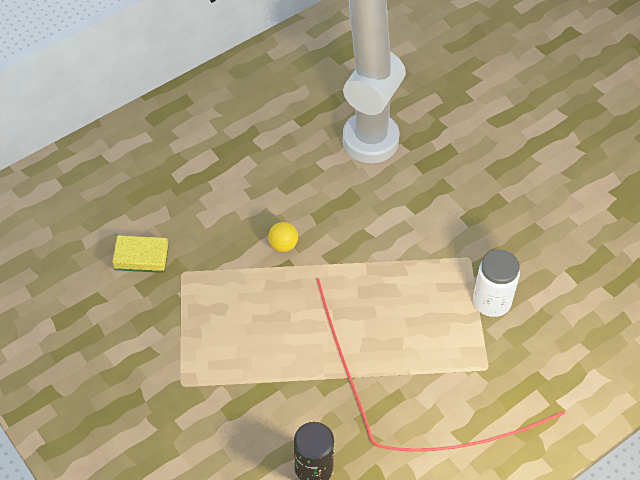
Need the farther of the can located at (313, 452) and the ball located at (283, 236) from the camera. ball
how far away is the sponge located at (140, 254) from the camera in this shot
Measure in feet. 7.3
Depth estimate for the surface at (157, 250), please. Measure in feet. 7.4
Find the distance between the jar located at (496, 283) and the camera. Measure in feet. 6.9
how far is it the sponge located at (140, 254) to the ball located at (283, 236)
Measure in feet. 0.9
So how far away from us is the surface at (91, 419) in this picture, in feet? 6.8
